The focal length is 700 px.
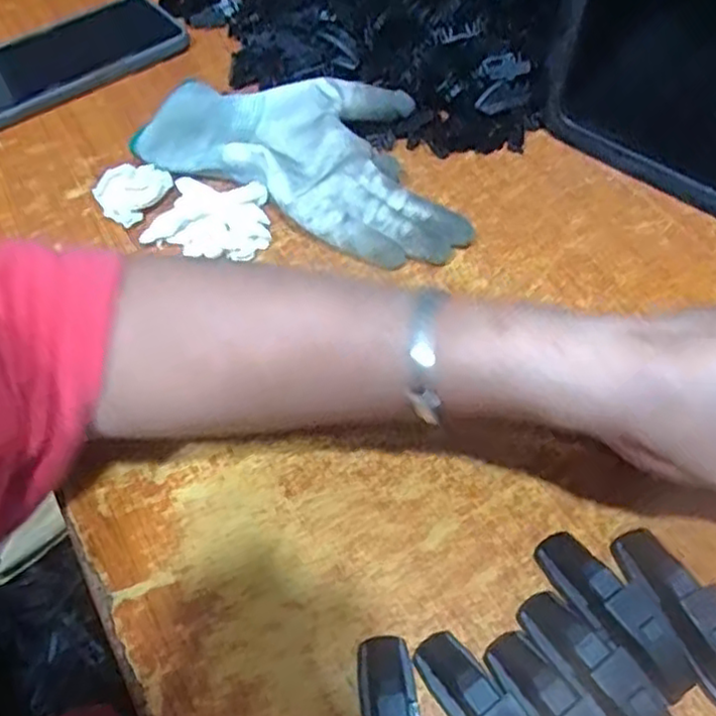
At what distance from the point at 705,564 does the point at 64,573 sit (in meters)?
0.680

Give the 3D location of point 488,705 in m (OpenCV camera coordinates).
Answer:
(0.048, 0.127, 0.256)

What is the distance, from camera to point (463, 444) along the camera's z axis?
344mm

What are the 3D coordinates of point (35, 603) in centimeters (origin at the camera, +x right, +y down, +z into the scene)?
(-34.5, 26.3, 74.8)

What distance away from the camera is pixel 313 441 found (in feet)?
1.122

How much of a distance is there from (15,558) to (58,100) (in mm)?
502

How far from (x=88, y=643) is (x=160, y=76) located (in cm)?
55.5

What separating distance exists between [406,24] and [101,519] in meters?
0.384

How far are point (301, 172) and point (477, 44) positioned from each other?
0.542ft

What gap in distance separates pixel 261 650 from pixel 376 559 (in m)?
0.061

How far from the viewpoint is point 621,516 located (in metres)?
0.320

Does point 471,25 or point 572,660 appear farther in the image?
point 471,25

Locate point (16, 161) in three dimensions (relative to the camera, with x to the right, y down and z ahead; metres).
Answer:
(-0.222, -0.128, 0.455)

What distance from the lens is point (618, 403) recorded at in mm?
242

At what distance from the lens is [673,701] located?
10.65 inches

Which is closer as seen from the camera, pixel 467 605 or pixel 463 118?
pixel 467 605

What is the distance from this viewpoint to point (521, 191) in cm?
44.8

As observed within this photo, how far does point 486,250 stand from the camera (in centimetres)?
41.8

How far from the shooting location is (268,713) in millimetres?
272

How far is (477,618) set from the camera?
296 millimetres

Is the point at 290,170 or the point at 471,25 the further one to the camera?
the point at 471,25

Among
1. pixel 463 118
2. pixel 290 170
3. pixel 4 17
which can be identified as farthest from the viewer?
pixel 4 17

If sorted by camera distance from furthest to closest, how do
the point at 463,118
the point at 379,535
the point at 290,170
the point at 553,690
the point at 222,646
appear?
the point at 463,118 > the point at 290,170 > the point at 379,535 > the point at 222,646 > the point at 553,690
